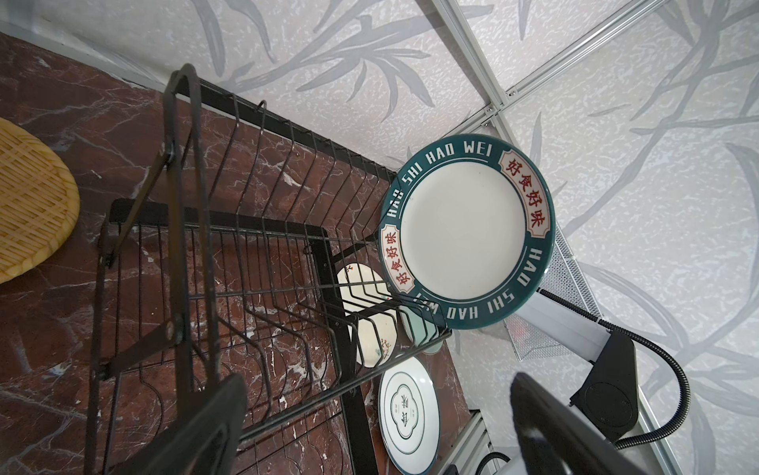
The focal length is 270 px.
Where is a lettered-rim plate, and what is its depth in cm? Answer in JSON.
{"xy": [478, 312], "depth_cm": 28.0}
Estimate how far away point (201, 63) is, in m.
0.436
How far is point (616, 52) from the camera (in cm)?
62.0
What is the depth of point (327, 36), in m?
0.464
